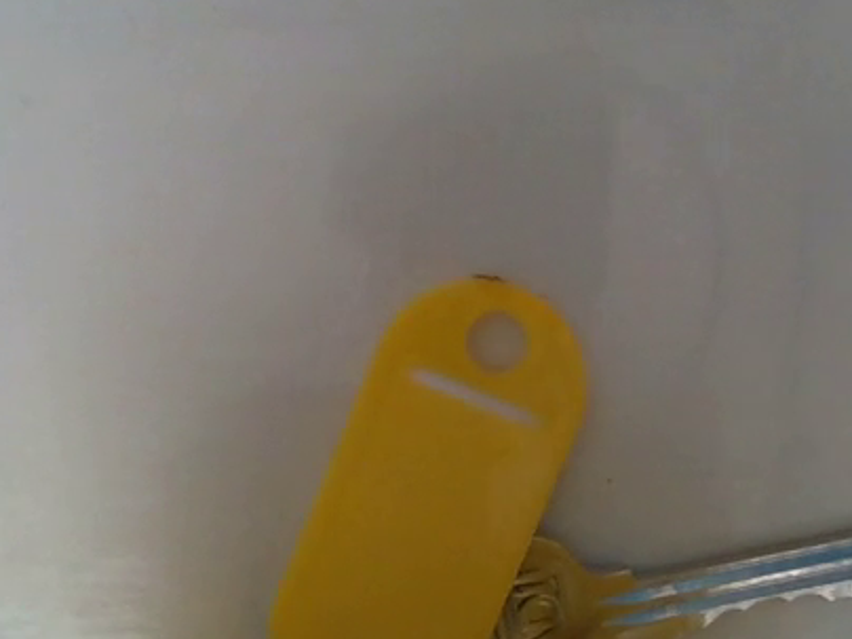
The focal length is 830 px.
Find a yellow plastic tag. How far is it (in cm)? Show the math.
Location: (460, 435)
Edges: (330, 468), (525, 549)
Span in pixels = √((525 − 330)² + (549 − 468)²) = 211 px
True span ≈ 2.2 cm
Depth = focal length × true span / span in pixels = 830 × 2.2 / 211 = 8.7 cm
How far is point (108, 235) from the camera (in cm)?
8.5
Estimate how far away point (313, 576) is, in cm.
8.5
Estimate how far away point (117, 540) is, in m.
0.093
